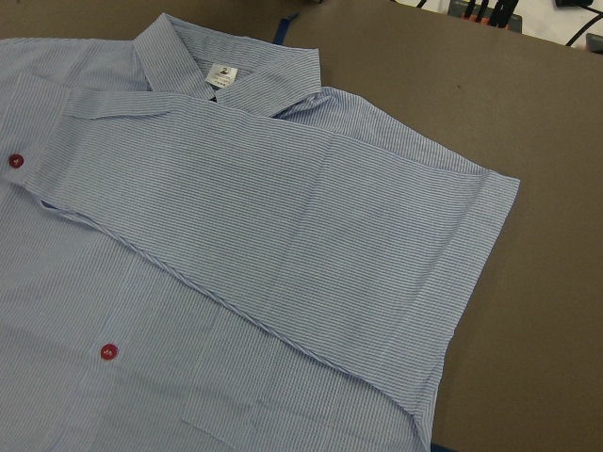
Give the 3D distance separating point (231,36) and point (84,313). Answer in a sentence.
They're about 29.6 cm apart.

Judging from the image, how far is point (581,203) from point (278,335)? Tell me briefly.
approx 29.5 cm

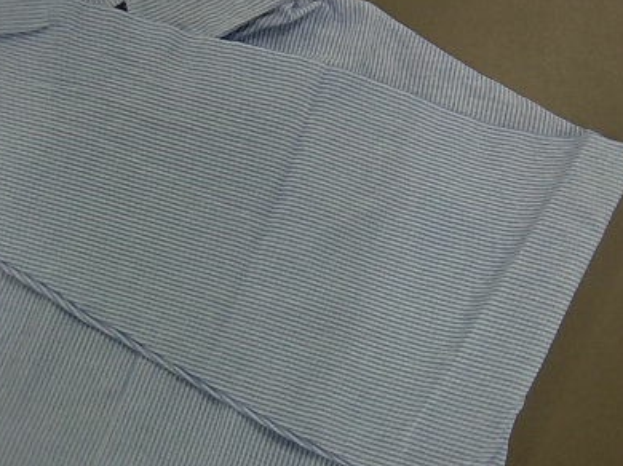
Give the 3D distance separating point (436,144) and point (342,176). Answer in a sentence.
They're about 5.5 cm apart.

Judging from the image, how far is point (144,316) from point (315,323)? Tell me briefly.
approx 8.7 cm

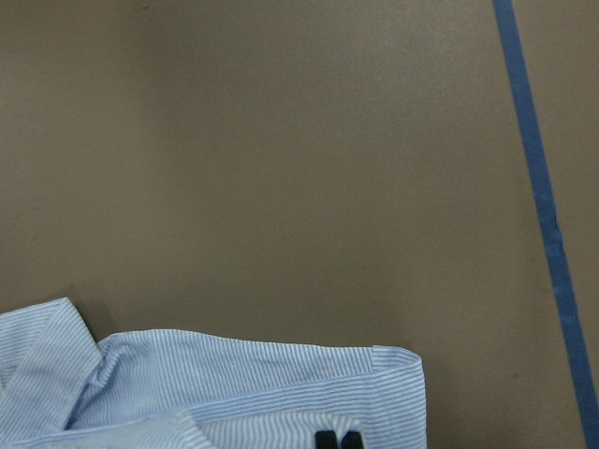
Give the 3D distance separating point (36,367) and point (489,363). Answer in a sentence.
They're about 28.8 cm apart.

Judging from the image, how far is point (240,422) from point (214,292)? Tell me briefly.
approx 7.7 cm

